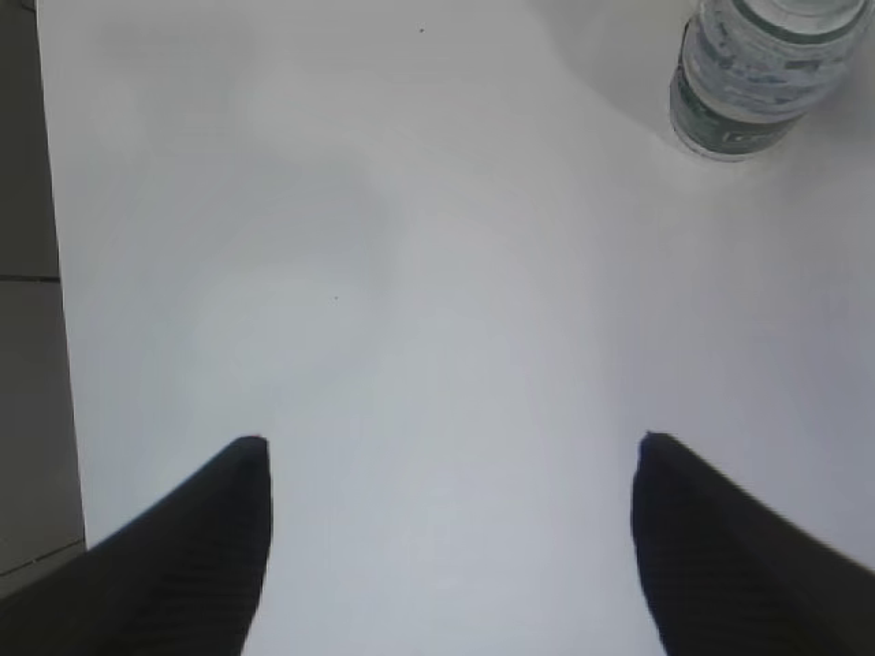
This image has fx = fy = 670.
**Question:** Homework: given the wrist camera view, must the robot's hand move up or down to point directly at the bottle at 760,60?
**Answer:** up

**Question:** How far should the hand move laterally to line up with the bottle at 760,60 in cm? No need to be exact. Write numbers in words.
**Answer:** right: eleven centimetres

